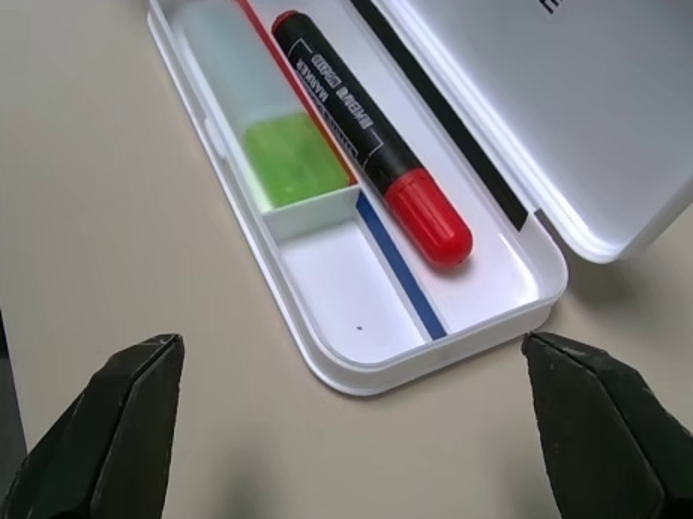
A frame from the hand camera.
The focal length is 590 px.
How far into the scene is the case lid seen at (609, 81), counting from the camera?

159 millimeters.

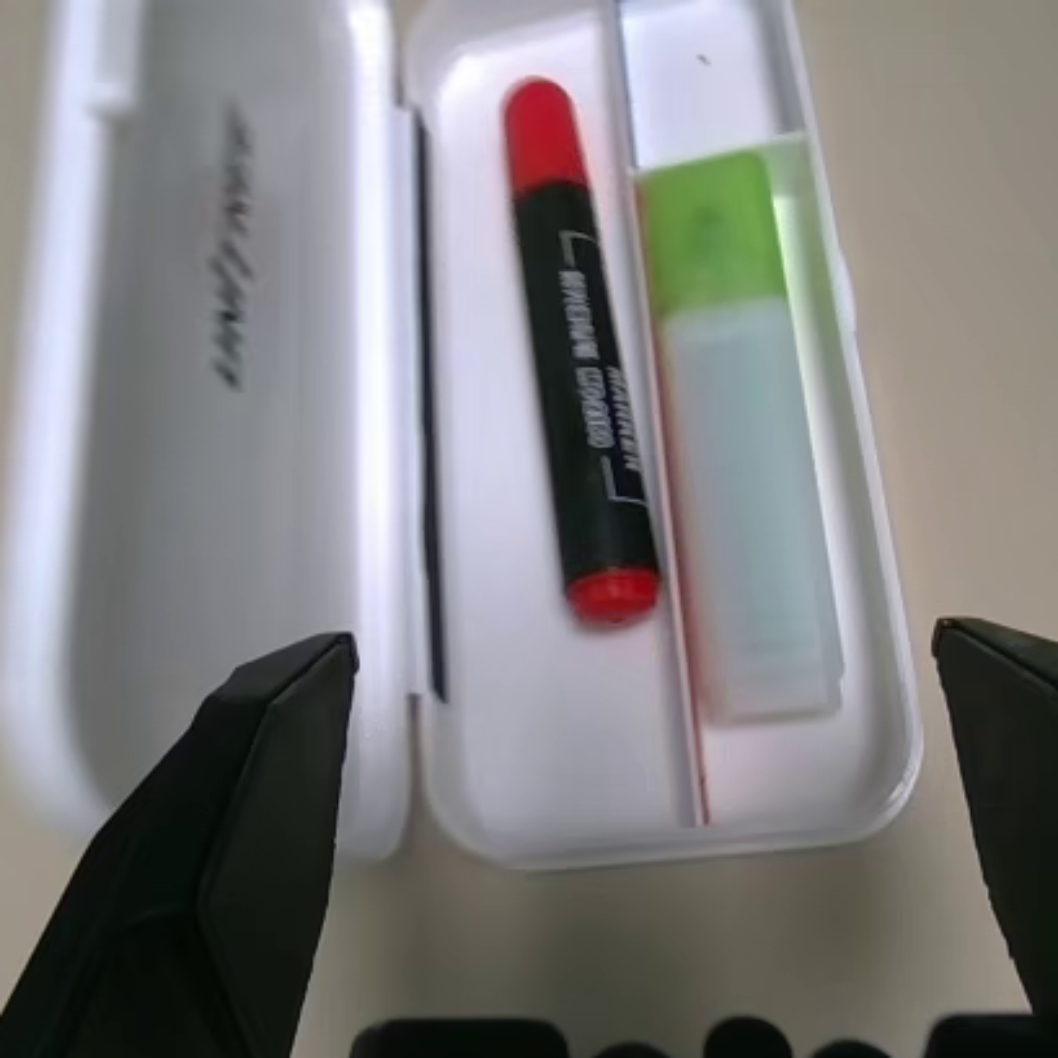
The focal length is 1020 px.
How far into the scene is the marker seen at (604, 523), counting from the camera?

184 millimeters.

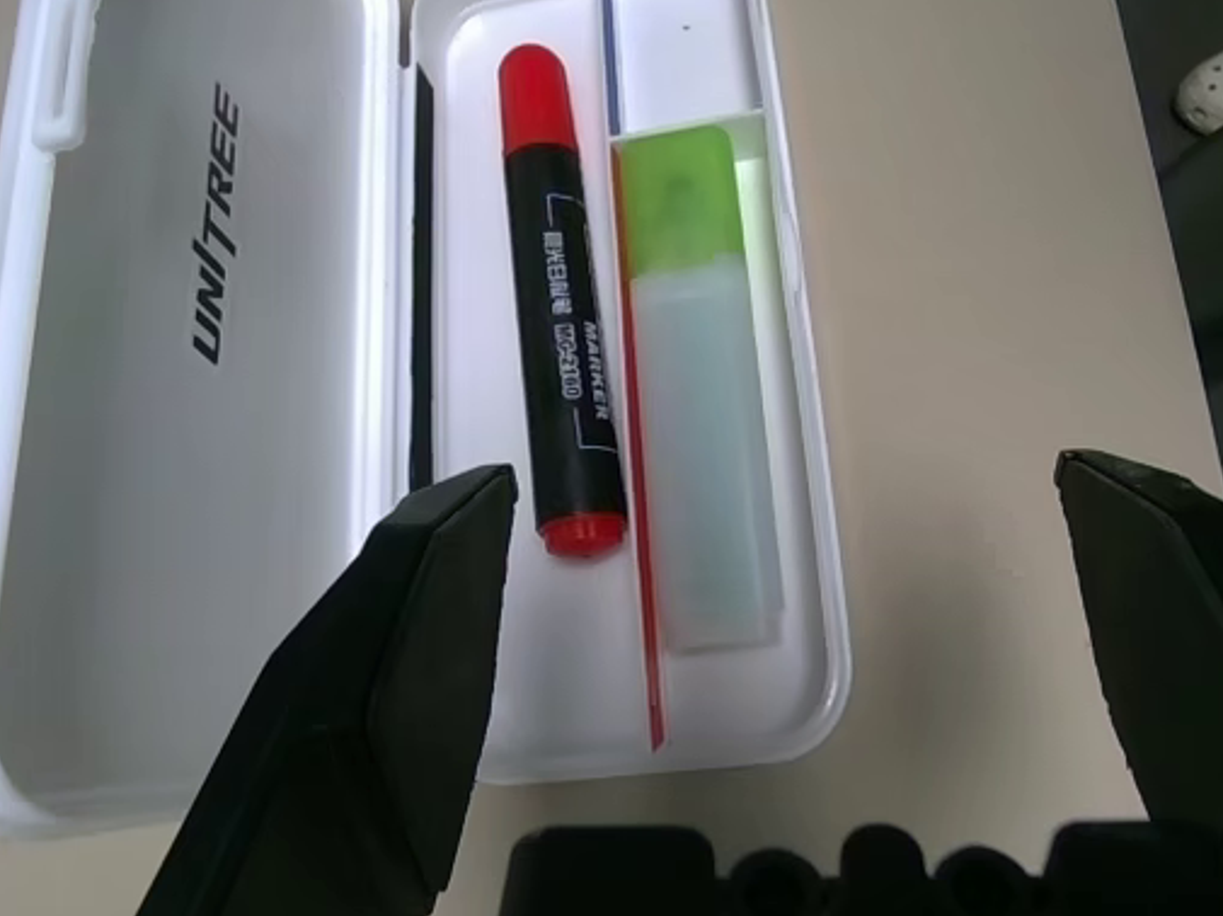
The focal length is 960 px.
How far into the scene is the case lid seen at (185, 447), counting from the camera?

148 millimeters.

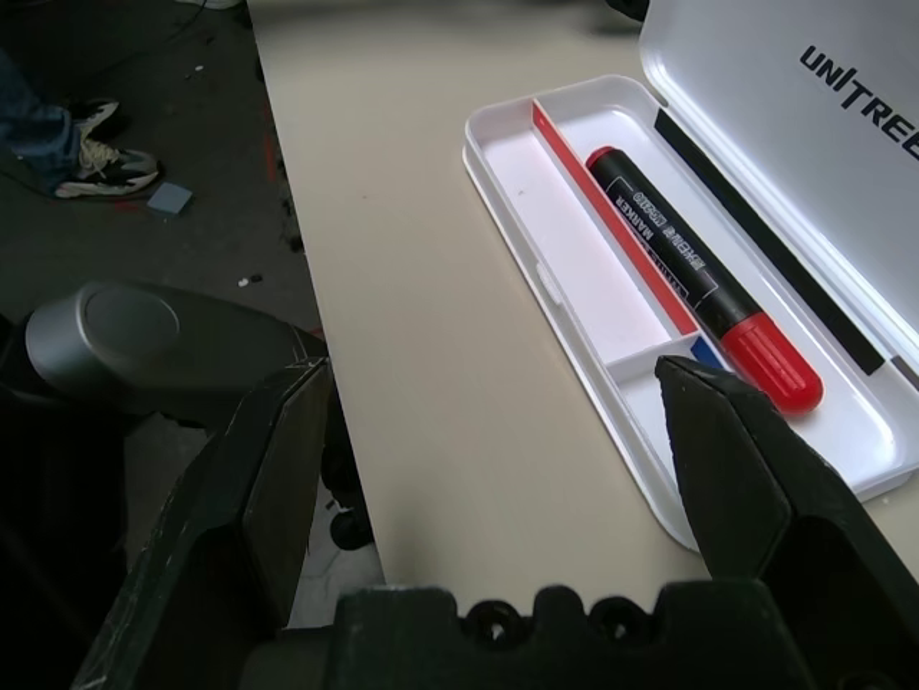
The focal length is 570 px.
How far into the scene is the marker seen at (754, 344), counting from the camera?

178 millimeters.

